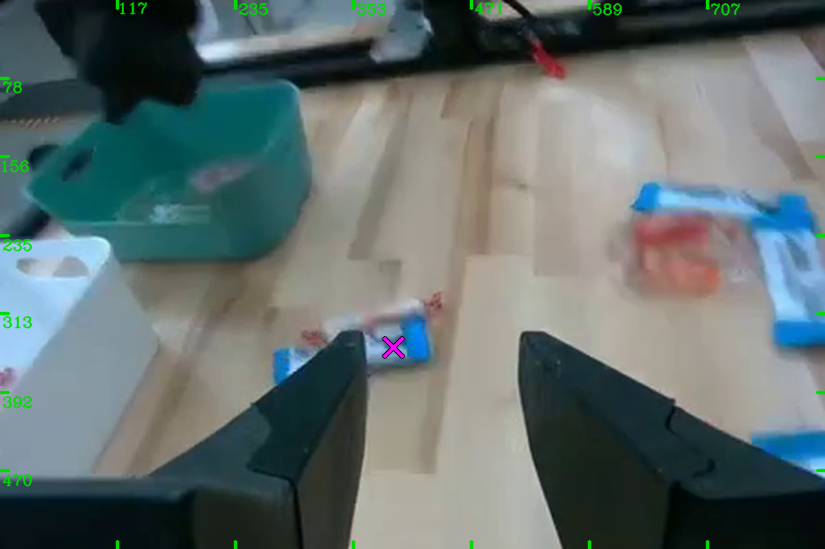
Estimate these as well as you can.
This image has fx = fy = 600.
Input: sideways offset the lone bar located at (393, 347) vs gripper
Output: Left: 0.9 cm.
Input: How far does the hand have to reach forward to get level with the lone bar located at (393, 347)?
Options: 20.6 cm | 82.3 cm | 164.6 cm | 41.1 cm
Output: 20.6 cm
